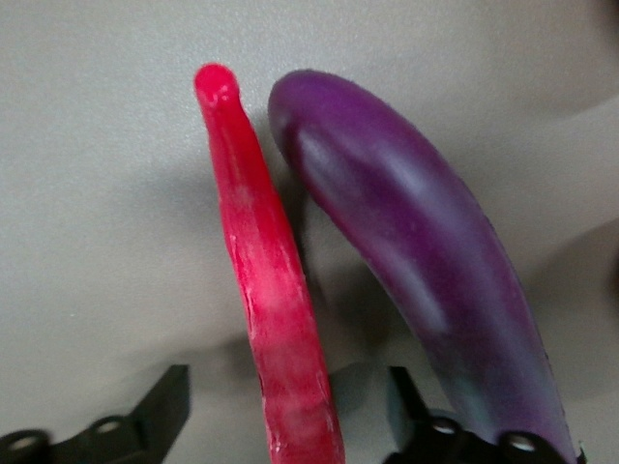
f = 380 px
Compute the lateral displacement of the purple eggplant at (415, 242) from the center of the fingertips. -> About 37 millimeters right, I think.
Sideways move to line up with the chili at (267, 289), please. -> Estimate: 4 millimeters left.
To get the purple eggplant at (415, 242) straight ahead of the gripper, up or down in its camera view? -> Go up.
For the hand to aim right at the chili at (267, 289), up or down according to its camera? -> Up, in the image.
